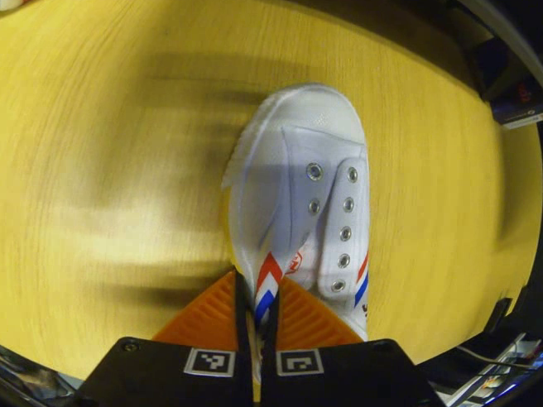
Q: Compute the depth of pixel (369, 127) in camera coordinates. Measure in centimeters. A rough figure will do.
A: 18 centimeters.
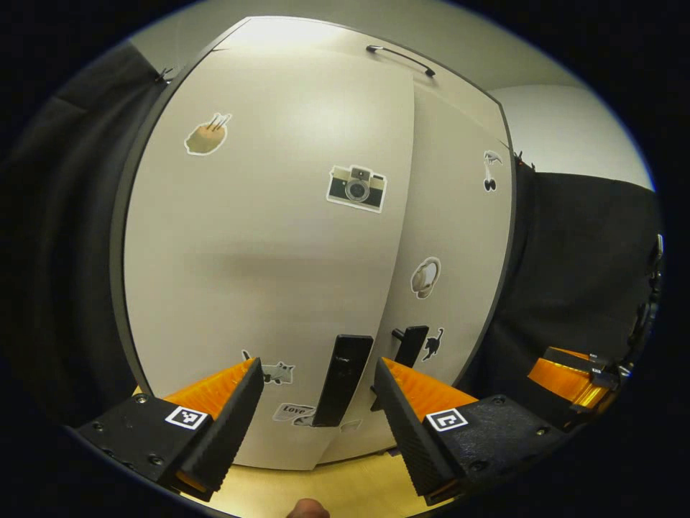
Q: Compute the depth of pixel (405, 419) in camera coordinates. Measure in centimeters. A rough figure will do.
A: 7 centimeters.
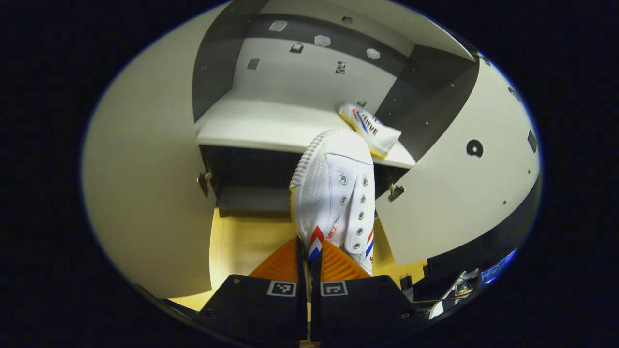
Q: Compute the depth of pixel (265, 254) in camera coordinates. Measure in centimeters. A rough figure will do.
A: 32 centimeters.
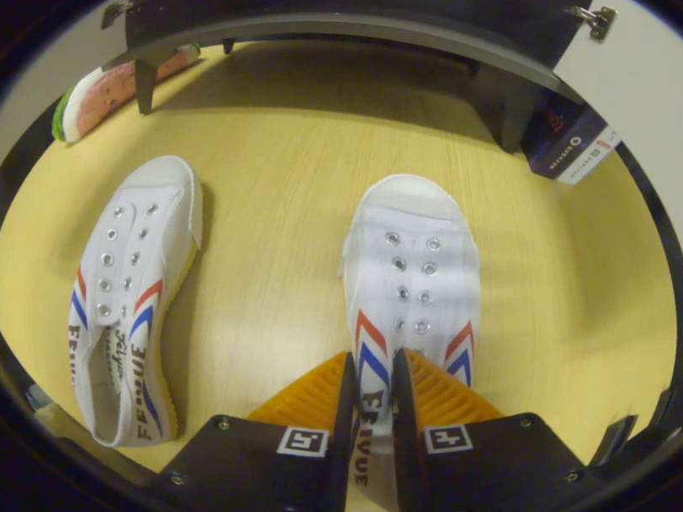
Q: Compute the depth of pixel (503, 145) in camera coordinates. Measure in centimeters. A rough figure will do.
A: 25 centimeters.
